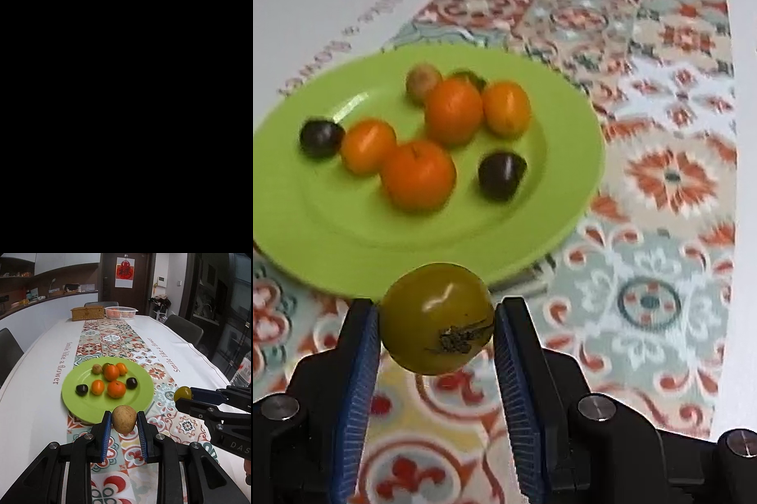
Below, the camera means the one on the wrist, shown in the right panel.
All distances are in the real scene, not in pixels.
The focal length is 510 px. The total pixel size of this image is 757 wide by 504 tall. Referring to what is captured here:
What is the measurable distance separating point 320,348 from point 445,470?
85 millimetres

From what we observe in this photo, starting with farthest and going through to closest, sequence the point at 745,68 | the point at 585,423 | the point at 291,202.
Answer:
1. the point at 745,68
2. the point at 291,202
3. the point at 585,423

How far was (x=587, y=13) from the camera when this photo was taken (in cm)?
42.6

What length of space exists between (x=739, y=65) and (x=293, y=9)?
17.66 inches

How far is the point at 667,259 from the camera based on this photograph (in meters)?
0.259

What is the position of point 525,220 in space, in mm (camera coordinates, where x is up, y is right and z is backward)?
(16, 10, -257)

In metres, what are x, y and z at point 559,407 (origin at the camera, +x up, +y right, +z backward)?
(-0.028, 0.010, -0.087)

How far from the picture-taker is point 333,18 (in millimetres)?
439

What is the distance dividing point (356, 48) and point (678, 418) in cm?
37.4

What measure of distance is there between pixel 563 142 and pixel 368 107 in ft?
0.463

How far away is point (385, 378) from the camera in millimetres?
221

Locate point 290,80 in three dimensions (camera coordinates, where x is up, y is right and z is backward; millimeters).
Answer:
(140, -177, -373)

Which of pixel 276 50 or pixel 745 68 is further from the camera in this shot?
pixel 276 50

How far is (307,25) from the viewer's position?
0.433 m

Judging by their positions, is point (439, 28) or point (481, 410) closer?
point (481, 410)

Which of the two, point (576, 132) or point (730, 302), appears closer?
point (730, 302)

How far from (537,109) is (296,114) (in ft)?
0.535

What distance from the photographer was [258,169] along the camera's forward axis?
10.95 inches

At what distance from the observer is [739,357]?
0.223 m

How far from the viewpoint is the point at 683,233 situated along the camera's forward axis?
269 millimetres

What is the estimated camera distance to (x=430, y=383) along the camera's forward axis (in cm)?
22.0

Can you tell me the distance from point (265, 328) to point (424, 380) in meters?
0.087

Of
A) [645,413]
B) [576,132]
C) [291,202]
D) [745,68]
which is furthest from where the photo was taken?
[745,68]
